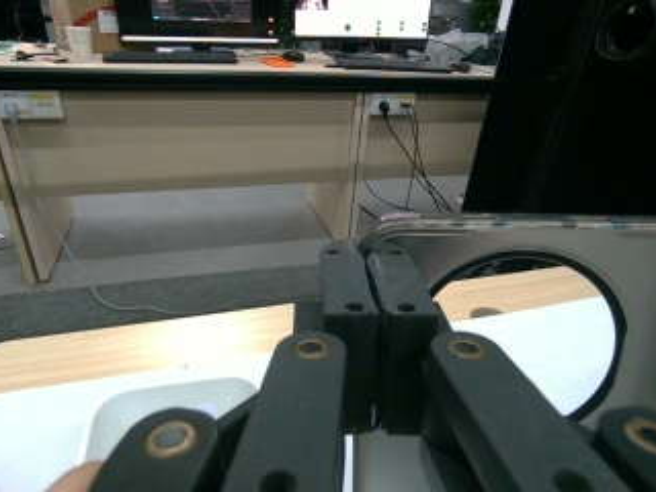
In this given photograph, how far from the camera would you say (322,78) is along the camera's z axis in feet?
3.63

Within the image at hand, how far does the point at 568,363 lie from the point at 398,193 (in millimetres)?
2007

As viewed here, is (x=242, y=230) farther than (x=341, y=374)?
Yes

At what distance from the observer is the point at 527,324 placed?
19.55 inches

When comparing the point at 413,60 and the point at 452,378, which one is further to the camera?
the point at 413,60

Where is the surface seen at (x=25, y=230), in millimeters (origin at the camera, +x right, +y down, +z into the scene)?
(-1045, -53, 1514)

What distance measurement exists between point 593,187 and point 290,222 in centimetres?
131.0

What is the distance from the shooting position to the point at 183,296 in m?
1.61

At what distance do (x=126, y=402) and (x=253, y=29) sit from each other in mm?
1815

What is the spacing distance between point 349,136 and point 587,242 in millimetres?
1623

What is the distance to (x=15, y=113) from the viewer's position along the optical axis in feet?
4.35

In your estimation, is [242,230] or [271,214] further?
[271,214]

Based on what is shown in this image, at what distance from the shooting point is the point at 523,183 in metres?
1.47

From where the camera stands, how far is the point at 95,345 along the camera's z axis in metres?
0.45

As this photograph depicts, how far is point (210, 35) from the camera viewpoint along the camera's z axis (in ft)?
5.72

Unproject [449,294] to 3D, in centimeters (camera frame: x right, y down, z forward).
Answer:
(15.7, 6.2, 57.4)

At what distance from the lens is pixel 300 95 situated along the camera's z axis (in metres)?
1.57

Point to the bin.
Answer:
(167,404)
